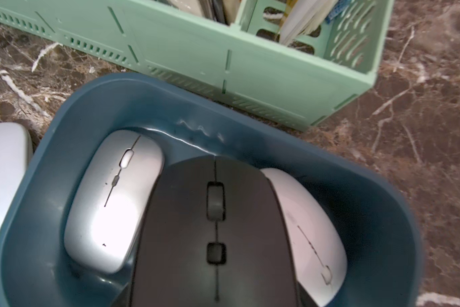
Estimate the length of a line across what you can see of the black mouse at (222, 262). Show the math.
Real size ~ 5.4 cm
Opposite edges: (135, 262), (292, 262)
Size in pixels = 292 - 135 = 157 px
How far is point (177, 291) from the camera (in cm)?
7.0
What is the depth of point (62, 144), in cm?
15.2
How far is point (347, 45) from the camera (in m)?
0.170
